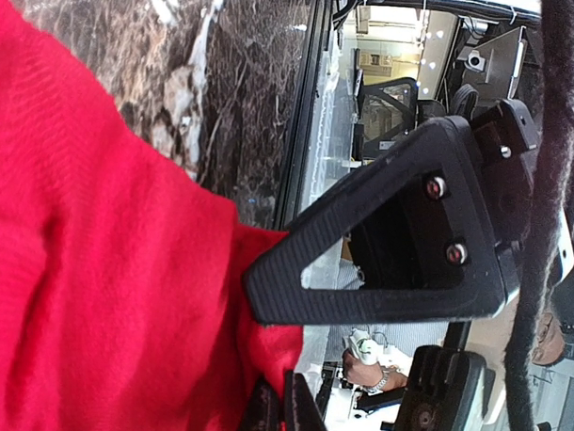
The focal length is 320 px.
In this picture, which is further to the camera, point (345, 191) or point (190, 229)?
point (345, 191)

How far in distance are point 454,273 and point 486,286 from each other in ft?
0.038

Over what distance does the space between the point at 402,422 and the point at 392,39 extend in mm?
4792

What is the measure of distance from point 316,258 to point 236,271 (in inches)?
0.91

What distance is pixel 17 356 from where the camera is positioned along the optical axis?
0.099 ft

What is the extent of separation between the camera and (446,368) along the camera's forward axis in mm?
108

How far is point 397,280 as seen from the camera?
0.119 meters

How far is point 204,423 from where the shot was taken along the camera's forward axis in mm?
76

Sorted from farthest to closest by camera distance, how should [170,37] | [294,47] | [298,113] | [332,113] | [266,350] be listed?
1. [332,113]
2. [298,113]
3. [294,47]
4. [266,350]
5. [170,37]

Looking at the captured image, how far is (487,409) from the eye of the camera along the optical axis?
9.7 cm

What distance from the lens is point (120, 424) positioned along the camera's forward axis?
48 mm

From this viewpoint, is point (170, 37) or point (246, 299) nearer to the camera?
point (170, 37)

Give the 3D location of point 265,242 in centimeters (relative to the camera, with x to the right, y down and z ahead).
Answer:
(-0.7, 0.8, 10.1)

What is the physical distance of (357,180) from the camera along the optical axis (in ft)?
0.322

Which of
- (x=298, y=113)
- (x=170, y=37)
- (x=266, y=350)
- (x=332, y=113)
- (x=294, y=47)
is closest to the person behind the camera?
(x=170, y=37)

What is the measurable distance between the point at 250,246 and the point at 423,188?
5.7 cm

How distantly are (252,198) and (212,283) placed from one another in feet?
0.184

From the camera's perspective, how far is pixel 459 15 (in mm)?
542

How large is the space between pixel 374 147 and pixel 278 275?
176.9cm

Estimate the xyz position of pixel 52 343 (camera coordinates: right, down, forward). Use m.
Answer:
(-0.033, 0.018, 0.035)

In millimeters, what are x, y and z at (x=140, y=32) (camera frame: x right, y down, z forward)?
(-29, -36, 52)

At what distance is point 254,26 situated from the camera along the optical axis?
4.25 inches

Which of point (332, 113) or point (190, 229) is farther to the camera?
point (332, 113)
